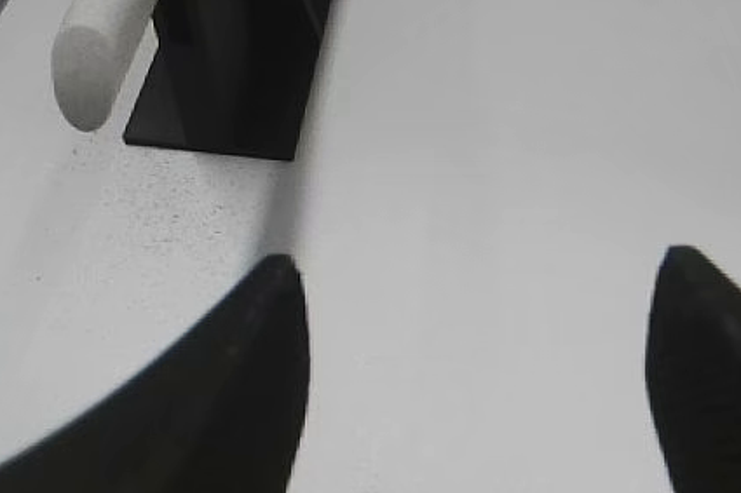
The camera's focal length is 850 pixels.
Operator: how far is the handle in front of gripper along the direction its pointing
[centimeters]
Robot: 14.6
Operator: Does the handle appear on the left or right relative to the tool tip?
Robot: left
